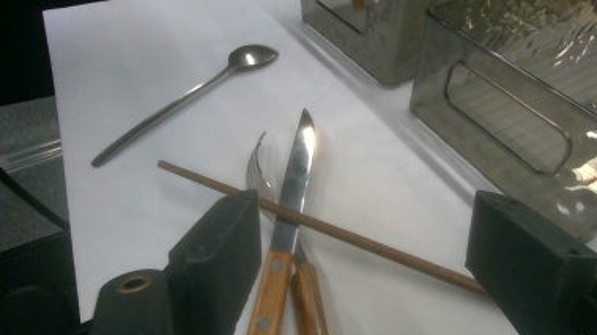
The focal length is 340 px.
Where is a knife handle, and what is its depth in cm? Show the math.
Pixel: (309, 290)
Edges: (298, 323), (325, 318)
Size in pixels = sqrt((325 - 298)^2 + (323 - 318)^2) = 27 px
Physical size: about 1.2 cm
Depth = focal length * physical size / size in pixels = 340 * 1.2 / 27 = 15.1 cm
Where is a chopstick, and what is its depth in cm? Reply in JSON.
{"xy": [437, 271], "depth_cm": 18.1}
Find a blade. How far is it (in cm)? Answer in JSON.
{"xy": [295, 181], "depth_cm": 20.5}
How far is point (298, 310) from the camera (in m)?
0.163
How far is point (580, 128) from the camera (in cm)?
15.6
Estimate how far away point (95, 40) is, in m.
0.328
